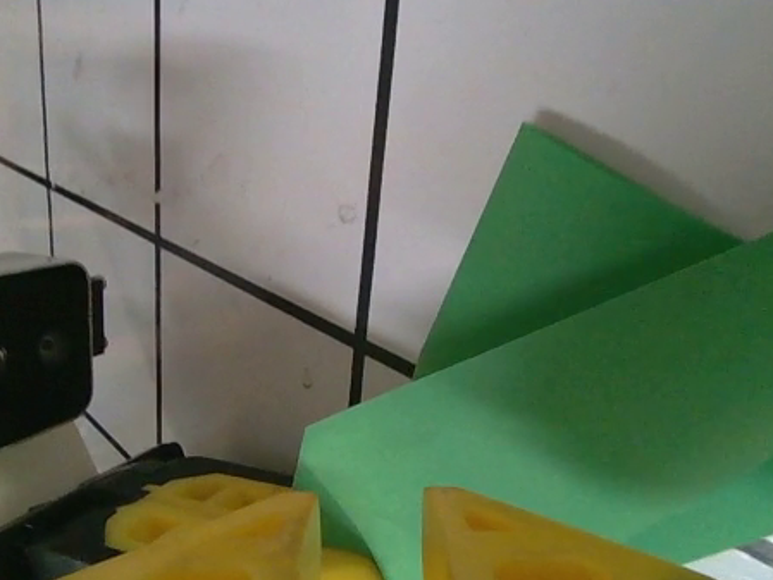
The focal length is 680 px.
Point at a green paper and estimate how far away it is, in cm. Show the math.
Location: (620, 412)
Edge pixels: (570, 318), (674, 512)
Size in pixels = √((674 − 570)² + (512 − 318)²) = 220 px
Actual size ≈ 3.2 cm
Distance from the camera = focal length × actual size ÷ size in pixels = 680 × 3.2 ÷ 220 = 9.9 cm
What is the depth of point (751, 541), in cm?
10.2
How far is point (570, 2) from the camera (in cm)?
11.2
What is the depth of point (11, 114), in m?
0.320
